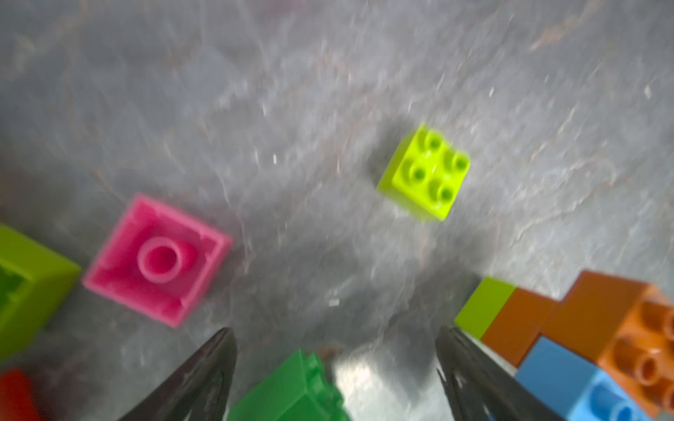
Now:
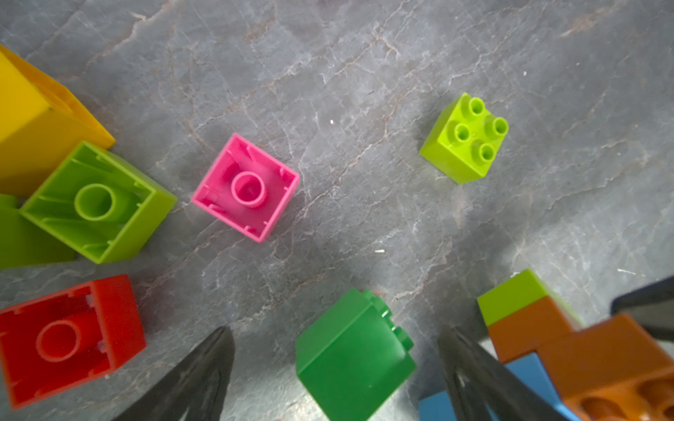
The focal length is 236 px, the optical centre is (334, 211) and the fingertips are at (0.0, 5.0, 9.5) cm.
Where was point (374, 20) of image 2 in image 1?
[321, 39]
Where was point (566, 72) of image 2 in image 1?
[534, 89]
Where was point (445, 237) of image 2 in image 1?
[407, 280]
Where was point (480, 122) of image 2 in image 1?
[439, 158]
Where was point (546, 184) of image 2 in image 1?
[514, 212]
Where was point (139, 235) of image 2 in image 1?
[28, 323]
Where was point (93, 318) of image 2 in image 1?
out of view
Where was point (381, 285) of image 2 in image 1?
[336, 340]
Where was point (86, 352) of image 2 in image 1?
out of view
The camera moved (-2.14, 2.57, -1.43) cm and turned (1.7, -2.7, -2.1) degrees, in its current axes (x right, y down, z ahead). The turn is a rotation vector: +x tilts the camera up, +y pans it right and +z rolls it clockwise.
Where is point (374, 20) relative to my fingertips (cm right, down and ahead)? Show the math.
In image 1: (321, 39)
Lens distortion: small
With the camera's turn undone = (321, 39) rotated by (-1.7, 2.7, 2.1) degrees = (338, 49)
Disparity in x = 338 - 374 = -36 px
Pixels from centre = 338 - 334 = 4 px
Depth = (focal length * move right - pixels from centre * move ahead) / disparity = (236 * (-2.14) - 4 * (-1.43)) / (-36) = (-505.04 - (-5.72)) / (-36) = -499.32 / (-36) = 13.9 cm
Right of the camera: about 2.3 cm
Down from the camera: about -10.5 cm
Offset = (right, down, depth) - fingertips = (2.3, -10.5, 13.9) - (0.0, 5.0, 9.5) = (2.3, -15.5, 4.4) cm
If I closed now, would that point be between the fingertips? no
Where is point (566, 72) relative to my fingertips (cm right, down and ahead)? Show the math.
In image 1: (534, 89)
Lens distortion: small
With the camera's turn undone = (534, 89) rotated by (-1.7, 2.7, 2.1) degrees = (555, 101)
Disparity in y = 101 - 72 = 29 px
Pixels from centre = 101 - 211 = -110 px
Depth = (focal length * move down - pixels from centre * move ahead) / disparity = (236 * 2.57 - (-110) * (-1.43)) / 29 = (606.52 - 157.3) / 29 = 449.22 / 29 = 15.5 cm
Right of the camera: about 15.3 cm
Down from the camera: about -8.6 cm
Offset = (right, down, depth) - fingertips = (15.3, -8.6, 15.5) - (0.0, 5.0, 9.5) = (15.3, -13.6, 6.0) cm
If I closed now, would that point be between the fingertips? no
